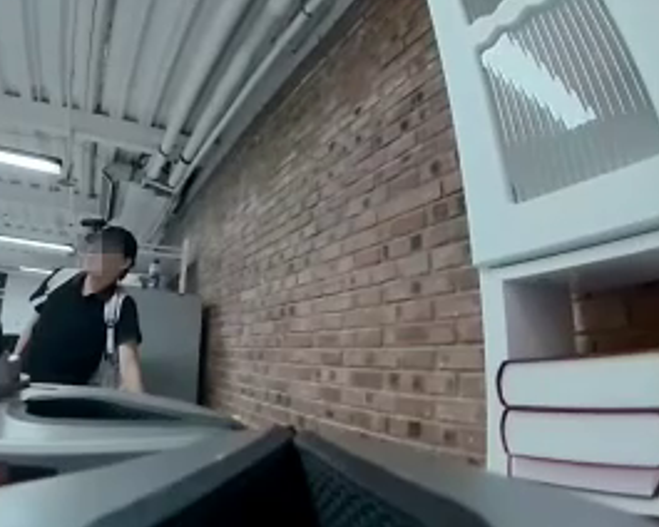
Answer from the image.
### Say how far the spot at pixel (309, 237) is from the spot at pixel (319, 60). In meters, please. Format: JSON
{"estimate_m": 0.82}

### For this photo, is the spot at pixel (128, 249) or the spot at pixel (297, 180) closer to the camera? Format: JSON
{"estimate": "spot at pixel (128, 249)"}

### How much farther than the spot at pixel (319, 60) is the spot at pixel (220, 140) from the camera? In meters, please. Format: JSON
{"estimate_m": 1.14}

